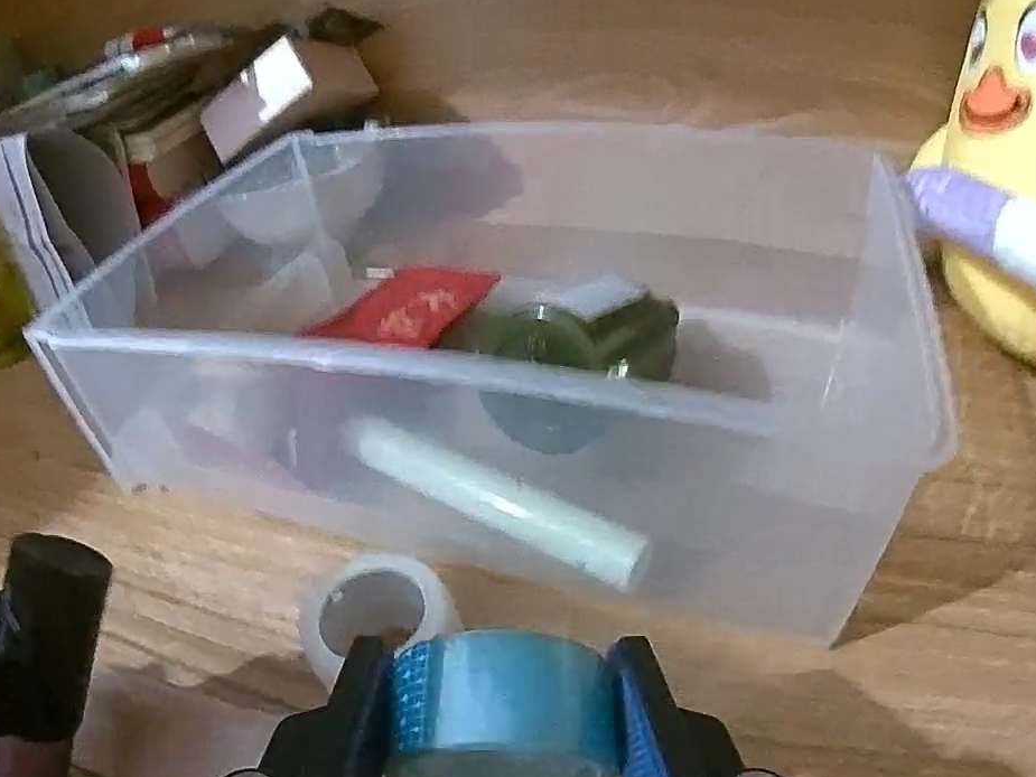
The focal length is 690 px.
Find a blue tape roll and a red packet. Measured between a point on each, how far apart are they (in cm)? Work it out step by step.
Blue tape roll: pixel (503, 717), depth ~ 9.6 cm
Red packet: pixel (416, 302), depth ~ 27.2 cm
Difference in the image plane ~ 11.3 cm
Depth difference = 27.2 - 9.6 = 17.6 cm
Total distance = sqrt(difference in the image plane**2 + depth difference**2) = sqrt(11.3**2 + 17.6**2) = 20.9 cm
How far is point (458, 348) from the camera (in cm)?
26.9
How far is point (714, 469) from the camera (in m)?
0.128
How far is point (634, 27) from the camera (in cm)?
28.7
